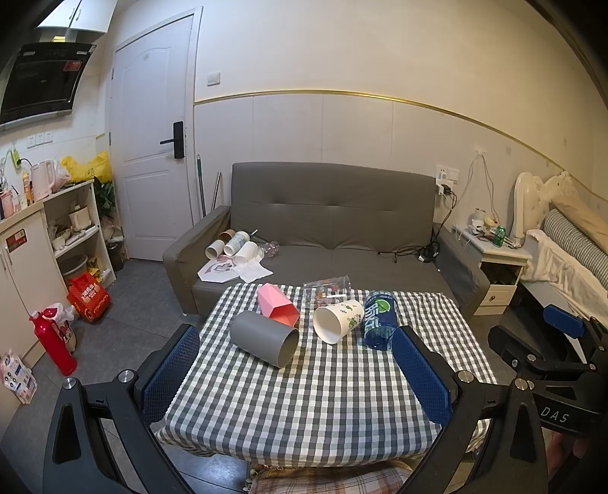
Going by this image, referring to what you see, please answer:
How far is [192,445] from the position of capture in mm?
240

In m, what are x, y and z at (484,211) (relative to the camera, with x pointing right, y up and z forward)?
(1.217, 0.312, 1.114)

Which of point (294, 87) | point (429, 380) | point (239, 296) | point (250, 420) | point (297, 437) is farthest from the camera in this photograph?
point (294, 87)

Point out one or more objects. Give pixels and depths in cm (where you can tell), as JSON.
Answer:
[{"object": "blue cup", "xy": [378, 319], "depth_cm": 38.4}, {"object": "white paper cup", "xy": [338, 320], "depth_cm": 38.5}, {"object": "pink cup", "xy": [277, 306], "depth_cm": 41.9}, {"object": "clear plastic cup", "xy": [327, 291]}, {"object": "grey sofa", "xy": [334, 213], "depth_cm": 123.4}, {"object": "grey cup", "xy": [265, 339], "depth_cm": 34.5}]

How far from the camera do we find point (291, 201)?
1251 millimetres

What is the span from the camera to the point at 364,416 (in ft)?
0.908

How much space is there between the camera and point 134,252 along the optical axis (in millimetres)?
1752

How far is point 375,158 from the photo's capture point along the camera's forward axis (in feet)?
3.913

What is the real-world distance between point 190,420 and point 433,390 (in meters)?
0.335

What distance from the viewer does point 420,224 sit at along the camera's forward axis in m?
1.174

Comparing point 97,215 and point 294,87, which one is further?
point 97,215

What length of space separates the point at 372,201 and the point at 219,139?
3.234ft

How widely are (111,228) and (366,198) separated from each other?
6.777ft

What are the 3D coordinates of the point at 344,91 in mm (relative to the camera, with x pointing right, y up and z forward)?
(277, 944, 1039)

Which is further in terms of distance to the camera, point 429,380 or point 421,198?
point 421,198

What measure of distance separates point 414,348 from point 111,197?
211.0 cm

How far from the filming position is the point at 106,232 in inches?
60.74

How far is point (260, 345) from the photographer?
34.6 cm
